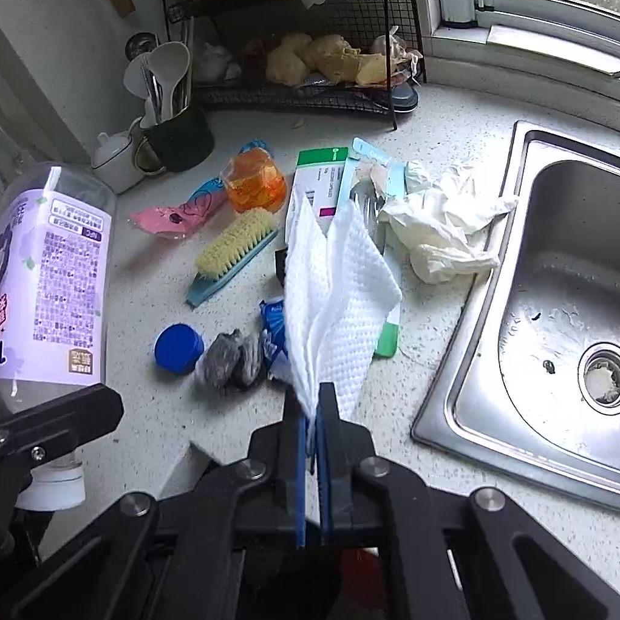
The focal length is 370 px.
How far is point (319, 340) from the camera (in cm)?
12.7
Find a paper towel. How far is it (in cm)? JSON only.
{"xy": [340, 286], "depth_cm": 14.6}
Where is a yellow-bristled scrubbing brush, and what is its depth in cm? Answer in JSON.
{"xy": [245, 237], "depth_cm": 35.5}
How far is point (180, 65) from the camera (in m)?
0.42
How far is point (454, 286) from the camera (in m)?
0.30
